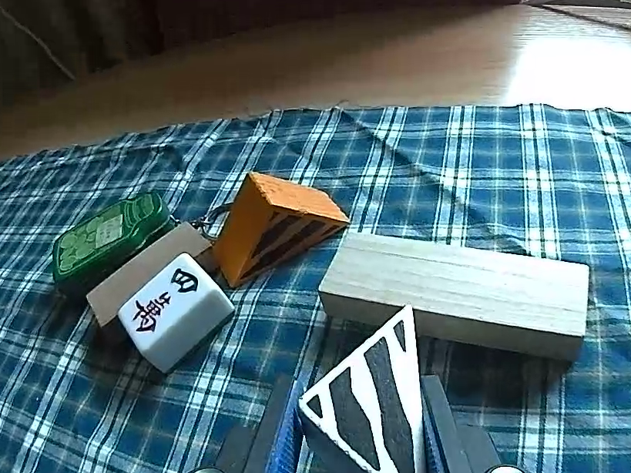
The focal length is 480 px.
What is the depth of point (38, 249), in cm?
24.8
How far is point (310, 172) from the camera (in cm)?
23.6
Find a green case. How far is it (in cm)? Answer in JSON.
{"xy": [109, 237], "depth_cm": 20.0}
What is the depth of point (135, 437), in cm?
15.3
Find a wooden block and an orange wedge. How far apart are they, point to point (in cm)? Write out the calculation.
Wooden block: at (454, 295), depth: about 15.1 cm
Orange wedge: at (279, 229), depth: about 18.9 cm
Gap in the image plane: about 6.7 cm
Depth gap = 18.9 - 15.1 = 3.8 cm
Total distance = sqrt(gap in the image plane^2 + depth gap^2) = sqrt(6.7^2 + 3.8^2) = 7.7 cm
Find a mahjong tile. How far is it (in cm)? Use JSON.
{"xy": [175, 318], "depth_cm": 16.3}
